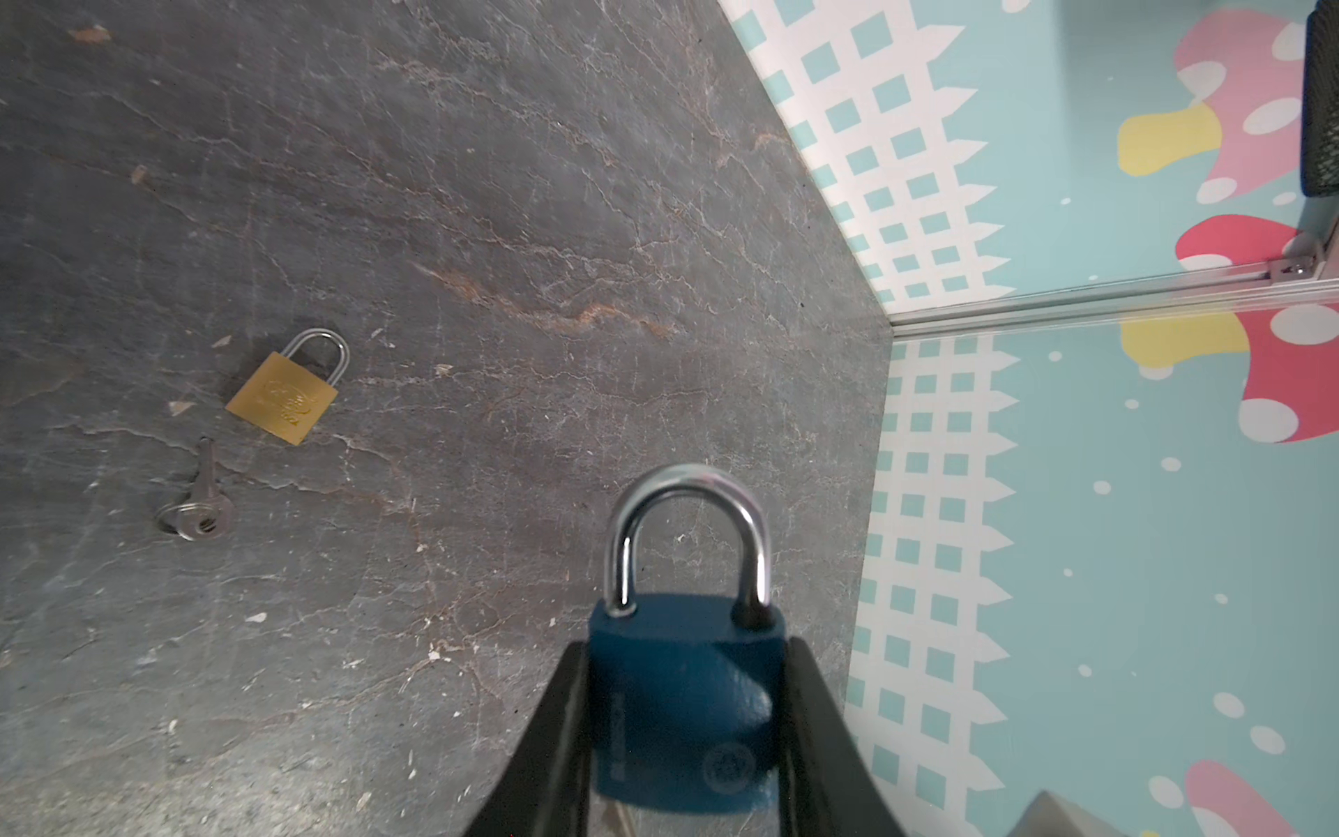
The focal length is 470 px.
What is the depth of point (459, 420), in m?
0.232
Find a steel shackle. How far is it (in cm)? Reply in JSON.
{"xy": [676, 480], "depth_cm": 8.7}
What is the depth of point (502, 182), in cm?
25.1
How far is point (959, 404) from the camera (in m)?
0.680
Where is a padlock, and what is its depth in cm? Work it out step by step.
Pixel: (685, 655)
Endpoints: (589, 638), (784, 638)
Span in pixels = 784 - 589 = 195 px
Actual span ≈ 3.5 cm
Depth = focal length * actual span / span in pixels = 470 * 3.5 / 195 = 8.4 cm
